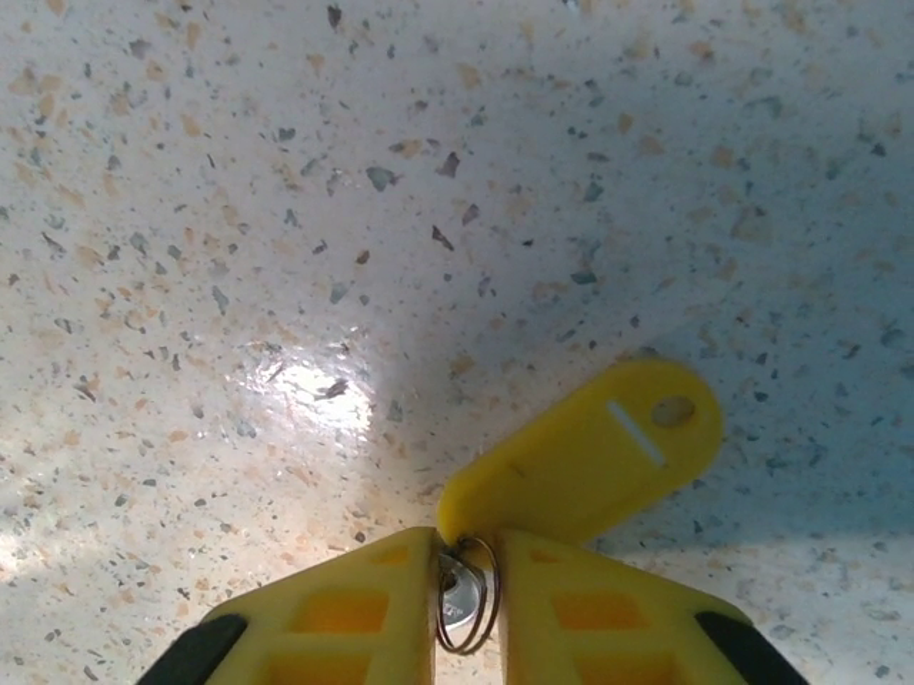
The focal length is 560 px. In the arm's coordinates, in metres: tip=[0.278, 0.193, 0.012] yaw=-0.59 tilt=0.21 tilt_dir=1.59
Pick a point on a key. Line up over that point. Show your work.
Key: at (454, 612)
Going straight down, the gripper lands at: (467, 555)
Offset right in the image ~ -0.002 m
Offset up in the image ~ -0.012 m
Image right, in the arm's axes = (cos(yaw), sin(yaw)) = (cos(-0.59), sin(-0.59)) = (0.831, -0.556)
Image up, in the arm's axes = (-sin(yaw), cos(yaw)) = (0.556, 0.831)
Move = offset right * image right + offset up * image up = -0.002 * (0.831, -0.556) + (-0.012) * (0.556, 0.831) = (-0.008, -0.009) m
New position = tip + move = (0.278, 0.193) + (-0.008, -0.009) = (0.270, 0.184) m
Distance to move = sqrt((-0.008)**2 + (-0.009)**2) = 0.012 m
Lined up before the move (within 0.02 m)? 0.012 < 0.02, so yes
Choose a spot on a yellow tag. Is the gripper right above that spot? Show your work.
Yellow tag: at (586, 460)
Going straight down, the gripper lands at: (467, 555)
Offset right in the image ~ 0.018 m
Offset up in the image ~ 0.019 m
Image right, in the arm's axes = (cos(yaw), sin(yaw)) = (cos(-0.59), sin(-0.59)) = (0.831, -0.556)
Image up, in the arm's axes = (-sin(yaw), cos(yaw)) = (0.556, 0.831)
Move = offset right * image right + offset up * image up = 0.018 * (0.831, -0.556) + 0.019 * (0.556, 0.831) = (0.026, 0.006) m
New position = tip + move = (0.278, 0.193) + (0.026, 0.006) = (0.304, 0.199) m
Distance to move = sqrt(0.026**2 + 0.006**2) = 0.027 m
Lined up (within 0.02 m)? 0.027 >= 0.02, so no
